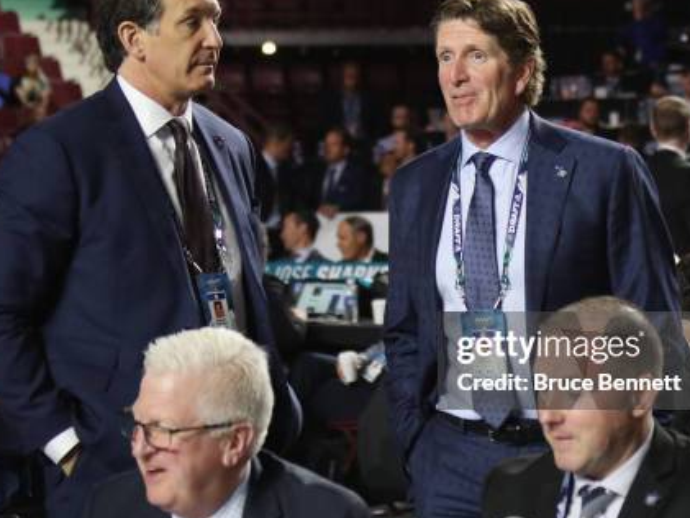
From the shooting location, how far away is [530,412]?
3.06 metres

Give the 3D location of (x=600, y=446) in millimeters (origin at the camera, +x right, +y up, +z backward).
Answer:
(379, -278, -2546)

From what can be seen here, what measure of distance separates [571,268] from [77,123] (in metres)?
0.93

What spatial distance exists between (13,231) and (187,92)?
1.31ft

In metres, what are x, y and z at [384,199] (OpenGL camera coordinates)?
(0.26, 0.39, -11.31)

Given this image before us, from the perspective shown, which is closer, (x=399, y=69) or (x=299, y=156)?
(x=299, y=156)

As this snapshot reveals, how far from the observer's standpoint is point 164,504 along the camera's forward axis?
252 centimetres

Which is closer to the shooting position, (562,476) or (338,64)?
(562,476)

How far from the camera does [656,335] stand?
2.58 meters

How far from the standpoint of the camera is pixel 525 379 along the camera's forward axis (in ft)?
10.0

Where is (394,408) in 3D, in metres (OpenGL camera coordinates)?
(0.09, -0.29, -3.31)

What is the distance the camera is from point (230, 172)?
3.30 meters

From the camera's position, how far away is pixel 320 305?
827 cm

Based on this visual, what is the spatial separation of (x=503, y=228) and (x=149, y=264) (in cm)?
65

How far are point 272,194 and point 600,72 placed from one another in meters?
12.9

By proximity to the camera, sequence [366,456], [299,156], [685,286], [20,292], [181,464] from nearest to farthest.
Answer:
[181,464] < [20,292] < [685,286] < [366,456] < [299,156]

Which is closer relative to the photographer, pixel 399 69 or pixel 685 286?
pixel 685 286

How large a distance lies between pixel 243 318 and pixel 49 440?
0.42 meters

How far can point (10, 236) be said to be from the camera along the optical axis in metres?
3.02

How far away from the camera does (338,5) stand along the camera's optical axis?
19205 mm

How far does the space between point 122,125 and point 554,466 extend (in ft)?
3.34

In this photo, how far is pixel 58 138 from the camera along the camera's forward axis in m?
3.06

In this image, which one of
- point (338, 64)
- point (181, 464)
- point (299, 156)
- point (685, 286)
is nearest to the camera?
point (181, 464)
